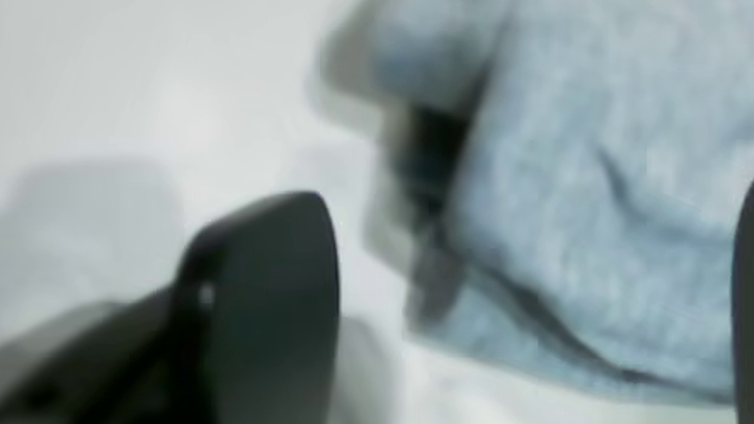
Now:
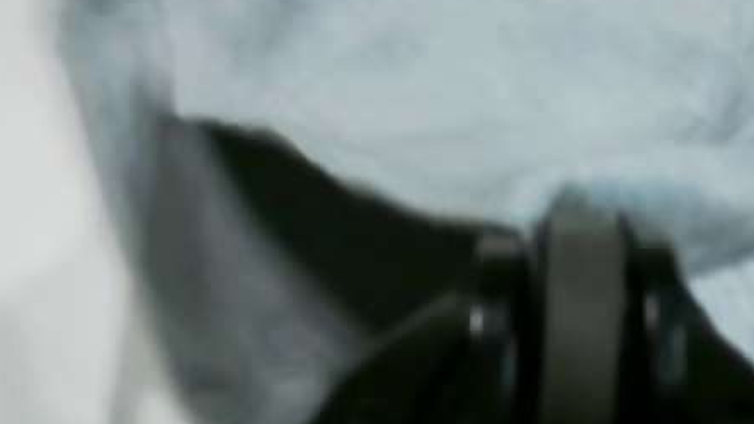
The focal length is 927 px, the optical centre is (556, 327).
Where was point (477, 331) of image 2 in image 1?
on the gripper
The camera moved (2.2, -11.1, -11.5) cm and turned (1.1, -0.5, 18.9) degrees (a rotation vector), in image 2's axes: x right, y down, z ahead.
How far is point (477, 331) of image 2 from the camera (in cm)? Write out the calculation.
Match in image 1: it moves with the camera, so can't triangulate
Estimated depth ~ 10.1 cm
